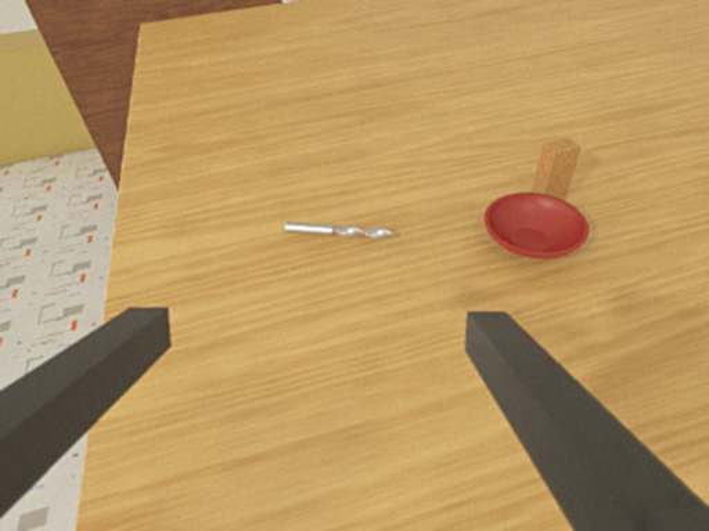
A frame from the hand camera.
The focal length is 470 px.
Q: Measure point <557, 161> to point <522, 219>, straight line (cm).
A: 6
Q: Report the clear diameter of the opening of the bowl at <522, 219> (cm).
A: 8
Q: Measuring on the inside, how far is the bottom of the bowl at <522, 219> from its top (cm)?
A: 2
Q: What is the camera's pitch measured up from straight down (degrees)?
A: 46
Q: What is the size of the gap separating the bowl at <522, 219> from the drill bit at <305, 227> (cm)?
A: 8
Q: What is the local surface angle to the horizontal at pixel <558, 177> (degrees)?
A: 90
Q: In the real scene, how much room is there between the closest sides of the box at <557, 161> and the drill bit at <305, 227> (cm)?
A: 14
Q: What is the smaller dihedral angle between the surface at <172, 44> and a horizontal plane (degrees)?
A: 0
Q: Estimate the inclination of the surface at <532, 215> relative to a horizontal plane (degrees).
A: 36
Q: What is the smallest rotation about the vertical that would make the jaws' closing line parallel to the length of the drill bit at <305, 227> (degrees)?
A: 10
